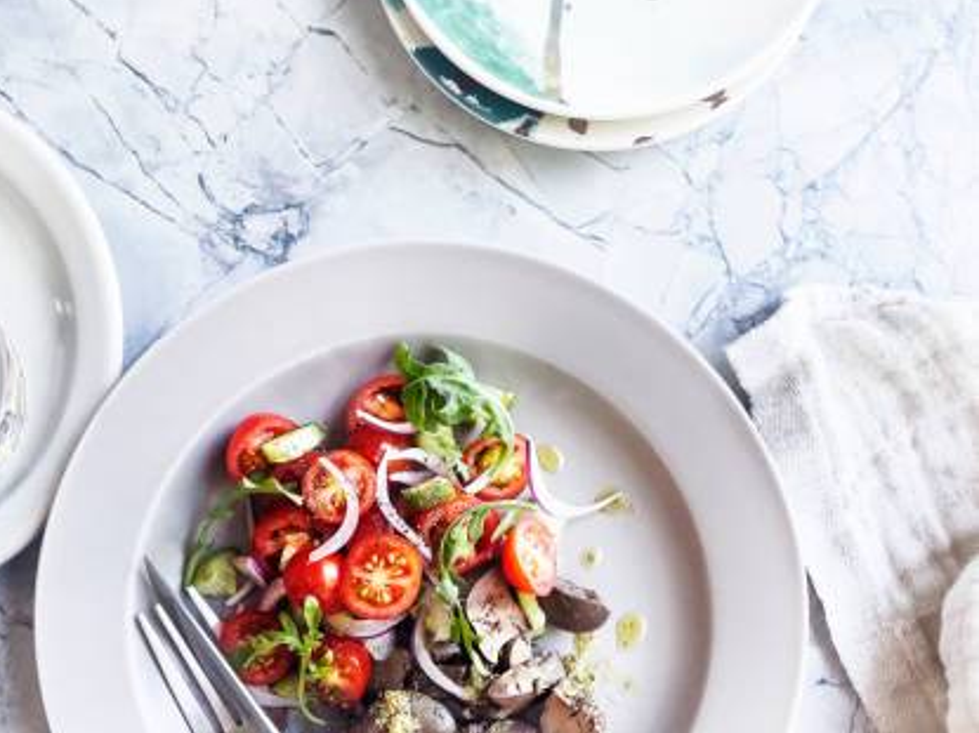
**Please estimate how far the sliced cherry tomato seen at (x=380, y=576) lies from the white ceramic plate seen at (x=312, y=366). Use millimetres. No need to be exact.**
They're about 66mm apart.

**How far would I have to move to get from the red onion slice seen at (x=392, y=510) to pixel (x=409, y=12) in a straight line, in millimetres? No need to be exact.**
roughly 145mm

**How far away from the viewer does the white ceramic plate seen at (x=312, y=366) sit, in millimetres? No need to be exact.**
Close to 615mm.

